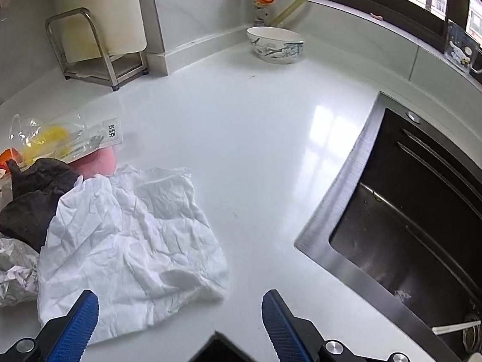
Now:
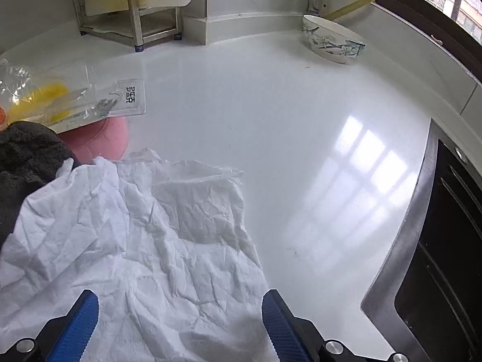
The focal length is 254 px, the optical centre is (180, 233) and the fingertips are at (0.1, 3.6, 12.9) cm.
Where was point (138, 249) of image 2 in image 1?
[129, 228]
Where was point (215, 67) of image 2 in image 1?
[178, 91]
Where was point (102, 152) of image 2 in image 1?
[99, 171]
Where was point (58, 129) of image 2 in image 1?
[67, 160]
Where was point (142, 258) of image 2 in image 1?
[132, 233]
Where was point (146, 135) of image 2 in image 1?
[128, 155]
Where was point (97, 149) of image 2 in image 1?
[95, 170]
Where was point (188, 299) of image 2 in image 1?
[163, 253]
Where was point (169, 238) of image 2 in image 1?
[148, 218]
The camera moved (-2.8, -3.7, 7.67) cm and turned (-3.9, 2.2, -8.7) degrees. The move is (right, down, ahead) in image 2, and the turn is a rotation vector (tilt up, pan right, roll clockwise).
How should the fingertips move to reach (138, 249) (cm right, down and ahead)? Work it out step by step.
In image 1: (129, 228)
Lens distortion: small
With the camera's turn undone = (129, 228) rotated by (3.9, -2.2, 8.7) degrees = (121, 202)
Disparity in y = 202 - 249 = -47 px
Pixels from centre = 202 - 233 = -31 px
Depth = (focal length * move down - pixels from centre * move ahead) / disparity = (254 * (-3.7) - (-31) * 7.67) / (-47) = (-939.8 - (-237.77)) / (-47) = -702.03 / (-47) = 14.9 cm
Right of the camera = (x - centre x) * depth / focal length = (138 - 180) * 14.9 / 254 = -2.5 cm
Down from the camera = (y - centre y) * depth / focal length = (249 - 233) * 14.9 / 254 = 0.9 cm
From the fingertips = (right, down, depth) - fingertips = (-2.5, 0.9, 14.9) - (0.1, 3.6, 12.9) = (-2.6, -2.7, 2.0) cm
Between the fingers? no
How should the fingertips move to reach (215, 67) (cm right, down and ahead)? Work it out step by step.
In image 1: (178, 91)
Lens distortion: too large to triangulate
Depth: about 25.3 cm
Right of the camera: about 4.2 cm
Down from the camera: about -19.7 cm
From the fingertips = (right, down, depth) - fingertips = (4.2, -19.7, 25.3) - (0.1, 3.6, 12.9) = (4.1, -23.3, 12.4) cm
Between the fingers? no
